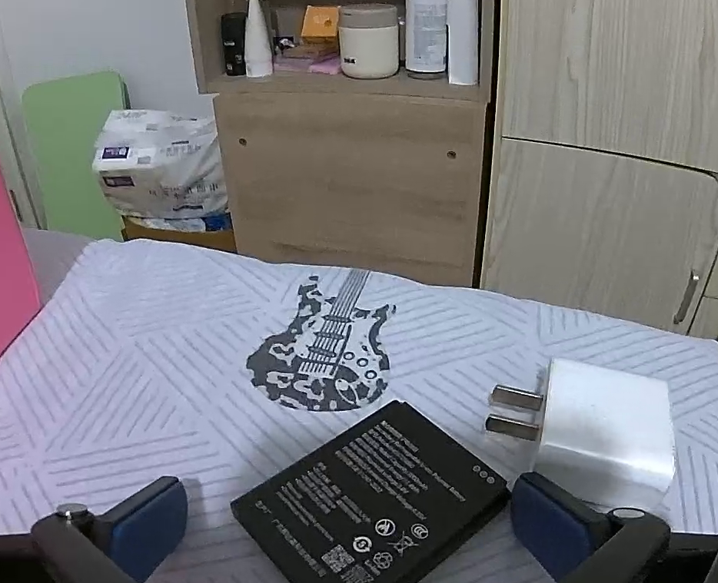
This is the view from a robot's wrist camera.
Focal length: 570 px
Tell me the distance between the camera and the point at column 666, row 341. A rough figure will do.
The camera is 8 inches from the point at column 666, row 341.
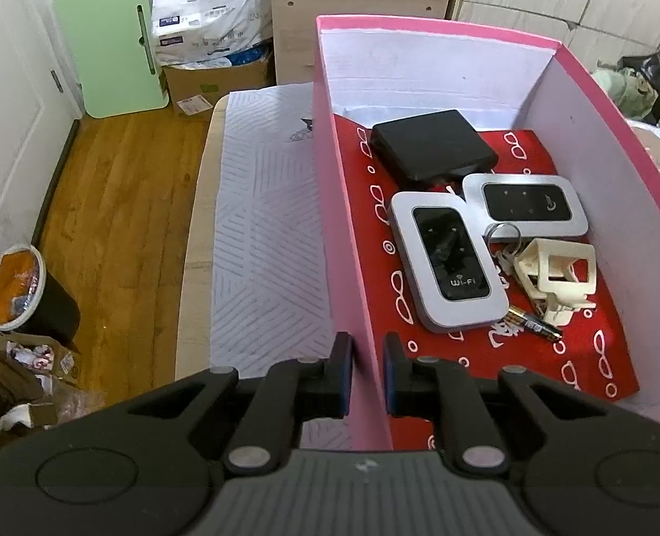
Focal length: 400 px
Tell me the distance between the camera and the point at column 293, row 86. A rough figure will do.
The camera is 14 inches from the point at column 293, row 86.
